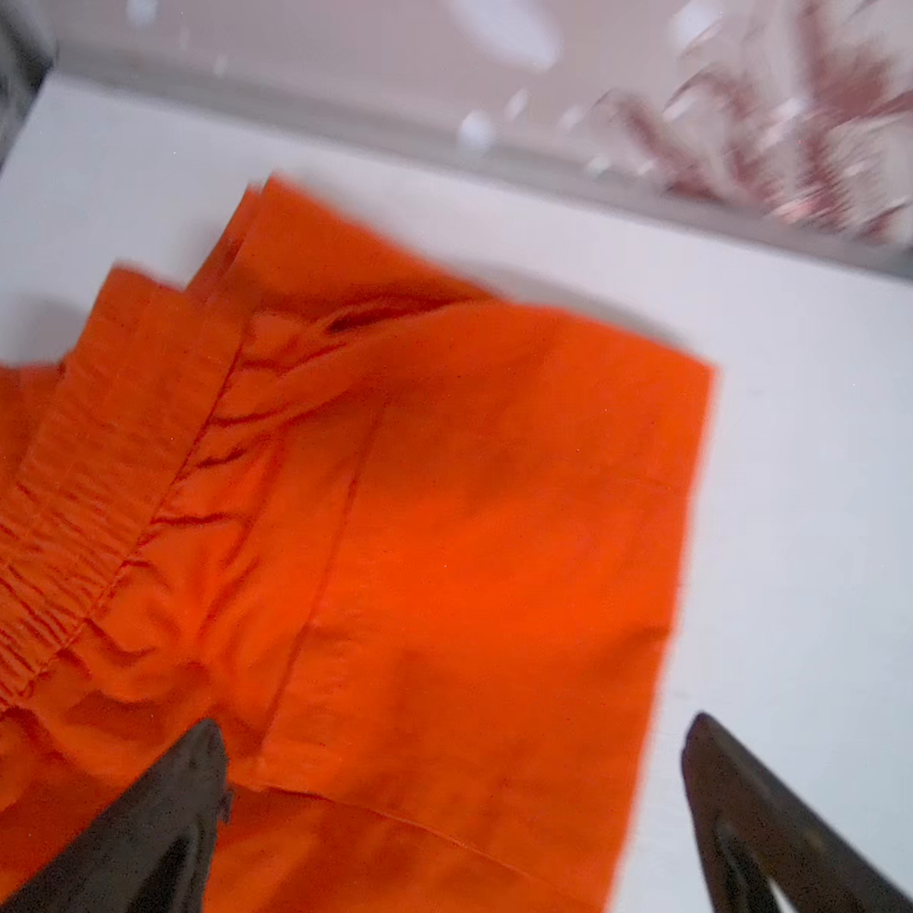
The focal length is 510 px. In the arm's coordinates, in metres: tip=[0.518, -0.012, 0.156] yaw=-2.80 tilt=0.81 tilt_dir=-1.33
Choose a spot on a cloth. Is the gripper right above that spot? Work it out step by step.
Cloth: pixel (325, 515)
Where the gripper would land: (416, 688)
Error right in the image ≈ -0.038 m
Error up in the image ≈ 0.060 m
Image right, in the arm's axes = (cos(yaw), sin(yaw)) = (cos(-2.80), sin(-2.80)) = (-0.942, -0.335)
Image up, in the arm's axes = (-sin(yaw), cos(yaw)) = (0.335, -0.942)
Move = error right × image right + error up × image up = -0.038 × (-0.942, -0.335) + 0.060 × (0.335, -0.942) = (0.056, -0.044) m
Goal = tip + move = (0.518, -0.012) + (0.056, -0.044) = (0.574, -0.056) m
Distance to move = √(0.056² + (-0.044)²) = 0.071 m
Lined up (within 0.02 m)? 0.071 ≥ 0.02, so no
